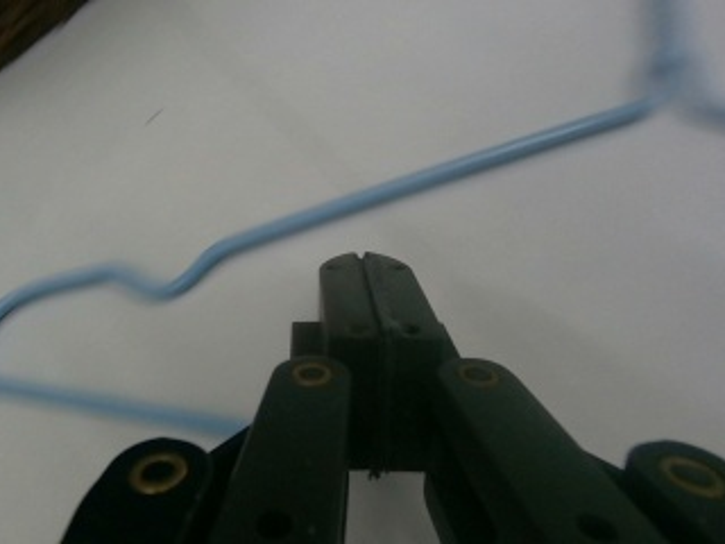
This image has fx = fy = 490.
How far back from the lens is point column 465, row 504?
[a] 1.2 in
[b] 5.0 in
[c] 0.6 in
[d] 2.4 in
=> d
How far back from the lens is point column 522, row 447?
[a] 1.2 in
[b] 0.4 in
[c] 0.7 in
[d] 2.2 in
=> d
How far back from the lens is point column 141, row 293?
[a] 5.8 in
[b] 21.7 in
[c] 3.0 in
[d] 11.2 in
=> a
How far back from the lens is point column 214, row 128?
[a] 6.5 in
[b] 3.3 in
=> a
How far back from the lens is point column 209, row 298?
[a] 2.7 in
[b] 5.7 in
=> b
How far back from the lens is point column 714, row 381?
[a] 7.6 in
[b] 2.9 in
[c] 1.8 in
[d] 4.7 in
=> d
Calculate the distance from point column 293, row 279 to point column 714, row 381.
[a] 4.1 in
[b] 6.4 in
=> a
